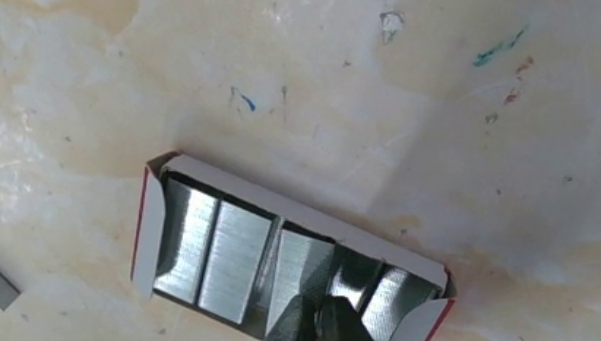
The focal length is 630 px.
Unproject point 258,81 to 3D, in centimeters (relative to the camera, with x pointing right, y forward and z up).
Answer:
(-0.8, 13.1, 1.8)

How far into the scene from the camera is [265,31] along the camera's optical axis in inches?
4.89

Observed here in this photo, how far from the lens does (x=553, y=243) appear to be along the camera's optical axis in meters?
0.128

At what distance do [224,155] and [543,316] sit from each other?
0.081m

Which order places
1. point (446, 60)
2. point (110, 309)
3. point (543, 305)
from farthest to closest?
1. point (110, 309)
2. point (543, 305)
3. point (446, 60)

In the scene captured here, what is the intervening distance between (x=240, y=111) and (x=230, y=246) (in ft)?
0.099

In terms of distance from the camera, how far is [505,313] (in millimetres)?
141

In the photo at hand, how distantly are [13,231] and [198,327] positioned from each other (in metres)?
0.058

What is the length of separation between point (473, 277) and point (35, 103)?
0.109 m

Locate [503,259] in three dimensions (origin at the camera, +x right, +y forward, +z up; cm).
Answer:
(4.4, 13.4, -1.9)

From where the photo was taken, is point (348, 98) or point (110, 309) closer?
point (348, 98)

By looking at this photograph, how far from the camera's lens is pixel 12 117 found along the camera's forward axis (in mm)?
158

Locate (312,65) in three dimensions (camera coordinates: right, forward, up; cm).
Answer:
(0.3, 12.5, 2.0)

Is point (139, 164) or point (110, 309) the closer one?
point (139, 164)

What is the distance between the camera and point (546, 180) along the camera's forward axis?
121mm

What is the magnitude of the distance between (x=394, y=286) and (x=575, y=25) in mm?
64

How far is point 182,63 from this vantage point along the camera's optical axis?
0.441 ft

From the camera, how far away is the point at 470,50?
113 mm

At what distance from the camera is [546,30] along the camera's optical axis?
4.21 inches

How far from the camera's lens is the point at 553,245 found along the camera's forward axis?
0.420 feet

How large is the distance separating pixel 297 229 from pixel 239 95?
3.1cm

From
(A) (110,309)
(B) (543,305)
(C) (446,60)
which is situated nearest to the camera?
(C) (446,60)

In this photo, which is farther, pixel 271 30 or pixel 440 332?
pixel 440 332
